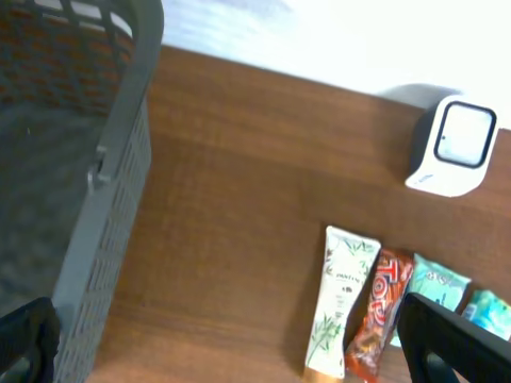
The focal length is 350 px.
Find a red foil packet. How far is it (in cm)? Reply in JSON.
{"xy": [394, 266], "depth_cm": 47.6}
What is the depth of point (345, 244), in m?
0.488
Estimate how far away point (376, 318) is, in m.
0.458
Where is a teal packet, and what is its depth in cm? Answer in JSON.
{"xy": [437, 282], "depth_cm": 46.7}
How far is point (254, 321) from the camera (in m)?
0.473
